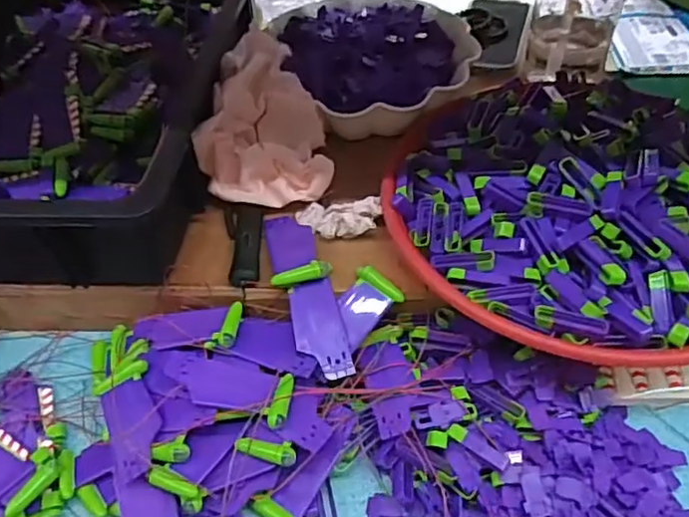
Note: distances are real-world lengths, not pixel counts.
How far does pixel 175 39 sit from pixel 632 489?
22.79 inches

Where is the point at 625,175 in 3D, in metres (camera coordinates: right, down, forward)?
(0.212, -0.062, 0.451)

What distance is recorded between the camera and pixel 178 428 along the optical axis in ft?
1.333

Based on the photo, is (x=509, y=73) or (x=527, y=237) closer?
(x=527, y=237)

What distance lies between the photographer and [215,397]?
404 mm

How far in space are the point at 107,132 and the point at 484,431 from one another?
1.355ft

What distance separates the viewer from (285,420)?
1.330 ft

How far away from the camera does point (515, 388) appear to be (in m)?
0.425

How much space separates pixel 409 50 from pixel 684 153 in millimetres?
261

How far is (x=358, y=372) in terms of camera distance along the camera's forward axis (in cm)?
43.6

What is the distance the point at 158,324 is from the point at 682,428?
1.319 ft

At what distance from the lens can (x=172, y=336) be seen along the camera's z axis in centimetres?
46.0

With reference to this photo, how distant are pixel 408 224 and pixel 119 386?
9.80 inches

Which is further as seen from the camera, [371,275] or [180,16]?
[180,16]

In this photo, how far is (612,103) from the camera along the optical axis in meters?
0.526

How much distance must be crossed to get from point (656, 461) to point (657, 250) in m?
0.146

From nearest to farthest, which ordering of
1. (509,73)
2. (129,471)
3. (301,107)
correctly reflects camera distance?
(129,471), (301,107), (509,73)

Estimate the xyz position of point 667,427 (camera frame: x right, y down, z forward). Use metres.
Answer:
(0.236, 0.124, 0.430)

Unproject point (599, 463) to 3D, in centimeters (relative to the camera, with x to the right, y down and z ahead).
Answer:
(17.2, 13.8, 39.5)

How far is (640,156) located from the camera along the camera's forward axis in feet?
1.520

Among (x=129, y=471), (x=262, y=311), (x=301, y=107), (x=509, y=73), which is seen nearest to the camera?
(x=129, y=471)

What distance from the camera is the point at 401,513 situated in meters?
0.394

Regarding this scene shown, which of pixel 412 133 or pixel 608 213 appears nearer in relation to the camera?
pixel 608 213
